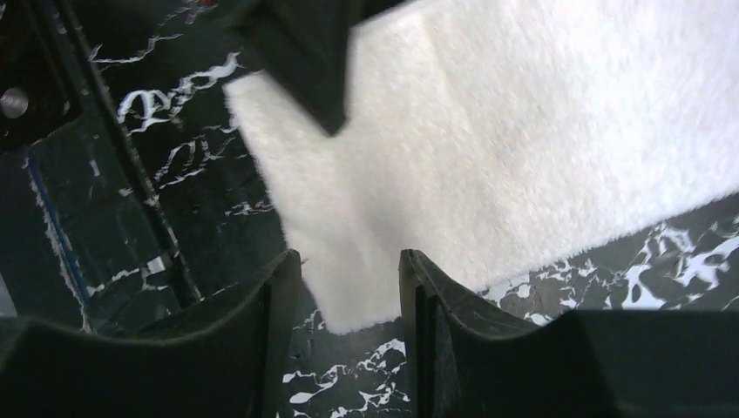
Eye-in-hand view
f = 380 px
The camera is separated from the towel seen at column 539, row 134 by 7.7 inches.
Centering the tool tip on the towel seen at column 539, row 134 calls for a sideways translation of 3.9 inches right.
